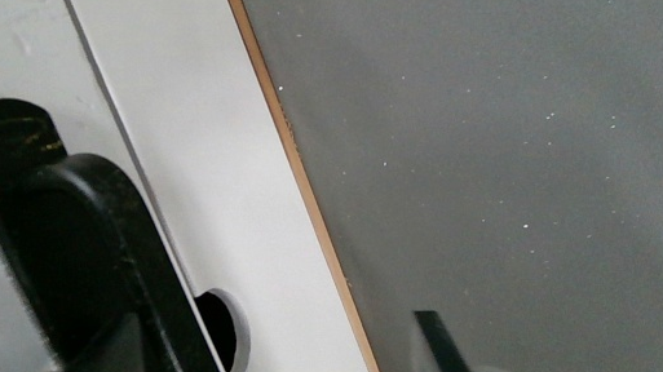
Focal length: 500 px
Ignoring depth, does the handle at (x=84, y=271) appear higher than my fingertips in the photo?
Yes.
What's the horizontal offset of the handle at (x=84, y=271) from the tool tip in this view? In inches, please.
Lining my fingers up with the handle at (x=84, y=271) takes a sideways move of 1.9 in left.
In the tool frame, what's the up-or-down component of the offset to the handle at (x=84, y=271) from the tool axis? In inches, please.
To bring the jaws onto the handle at (x=84, y=271) vertically in the wrist view, the gripper should travel 1.4 in up.
